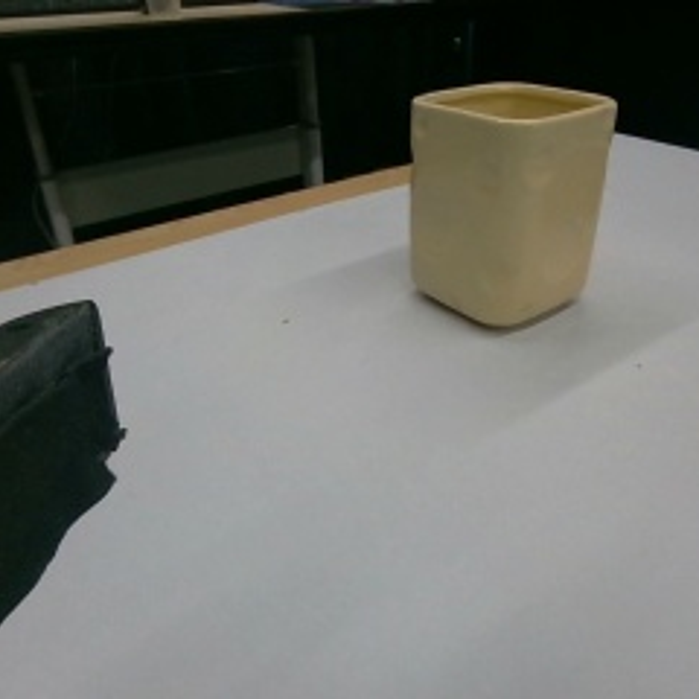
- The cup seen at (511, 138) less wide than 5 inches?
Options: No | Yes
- Yes
